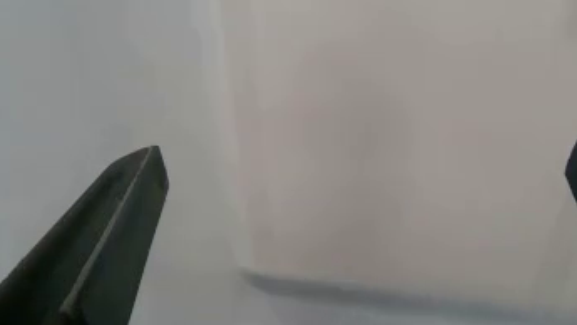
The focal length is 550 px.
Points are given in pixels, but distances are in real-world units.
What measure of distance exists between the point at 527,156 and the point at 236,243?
389 millimetres

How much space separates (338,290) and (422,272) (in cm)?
17.5

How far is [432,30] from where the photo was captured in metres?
0.527

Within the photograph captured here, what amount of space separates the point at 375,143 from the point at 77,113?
1.087ft

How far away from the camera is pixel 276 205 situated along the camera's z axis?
0.700 meters

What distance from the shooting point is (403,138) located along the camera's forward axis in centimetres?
60.5

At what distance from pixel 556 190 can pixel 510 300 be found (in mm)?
202

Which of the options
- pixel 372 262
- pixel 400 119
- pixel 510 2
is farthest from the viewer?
pixel 372 262

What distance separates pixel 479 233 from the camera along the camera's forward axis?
668 millimetres

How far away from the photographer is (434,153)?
0.609 meters

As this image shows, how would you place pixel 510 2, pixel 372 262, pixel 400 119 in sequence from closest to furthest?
pixel 510 2 < pixel 400 119 < pixel 372 262

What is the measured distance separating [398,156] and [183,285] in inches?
11.06

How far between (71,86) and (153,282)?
23.0cm

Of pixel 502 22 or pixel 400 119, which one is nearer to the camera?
pixel 502 22

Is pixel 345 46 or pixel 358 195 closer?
pixel 345 46

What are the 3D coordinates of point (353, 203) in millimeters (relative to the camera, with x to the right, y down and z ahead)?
(81, 53, 675)

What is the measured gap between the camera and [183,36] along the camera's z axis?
1.760 ft

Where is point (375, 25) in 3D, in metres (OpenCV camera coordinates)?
(0.085, -0.133, 0.535)

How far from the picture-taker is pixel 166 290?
0.563 meters

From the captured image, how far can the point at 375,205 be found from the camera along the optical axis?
67.1 cm

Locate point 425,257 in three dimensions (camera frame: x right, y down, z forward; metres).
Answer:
(0.182, 0.127, 0.709)

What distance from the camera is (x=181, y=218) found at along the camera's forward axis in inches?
22.64

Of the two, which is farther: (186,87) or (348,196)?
(348,196)
